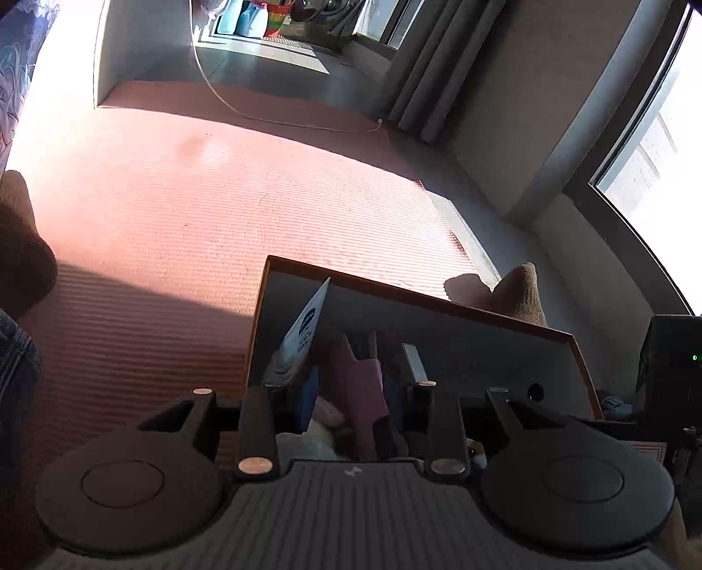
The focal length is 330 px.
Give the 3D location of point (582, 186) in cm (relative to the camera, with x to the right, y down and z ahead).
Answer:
(55.9, -26.9, 63.6)

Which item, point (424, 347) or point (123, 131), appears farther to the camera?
point (123, 131)

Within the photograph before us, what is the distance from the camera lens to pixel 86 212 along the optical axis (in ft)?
0.958

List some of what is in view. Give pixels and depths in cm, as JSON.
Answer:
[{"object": "pink ribbed mat", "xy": [219, 210], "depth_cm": 38.0}, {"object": "pink notebook", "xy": [359, 385], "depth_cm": 21.0}]

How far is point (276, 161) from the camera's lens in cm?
50.6

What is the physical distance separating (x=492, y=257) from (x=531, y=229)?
308 mm

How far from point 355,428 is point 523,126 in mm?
823

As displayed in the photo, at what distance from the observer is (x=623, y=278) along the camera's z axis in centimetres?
53.8

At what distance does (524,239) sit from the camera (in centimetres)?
72.5

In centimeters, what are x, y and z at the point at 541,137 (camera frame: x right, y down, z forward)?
(44.5, -37.7, 63.0)

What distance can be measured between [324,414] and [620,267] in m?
0.706

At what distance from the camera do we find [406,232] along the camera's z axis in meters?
0.504

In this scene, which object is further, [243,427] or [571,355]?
[571,355]

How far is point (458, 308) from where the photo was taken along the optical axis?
0.234m

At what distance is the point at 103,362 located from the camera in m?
0.211

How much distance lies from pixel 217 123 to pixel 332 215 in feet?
1.073

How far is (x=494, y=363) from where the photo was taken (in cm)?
29.6

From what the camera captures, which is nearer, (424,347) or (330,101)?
(424,347)
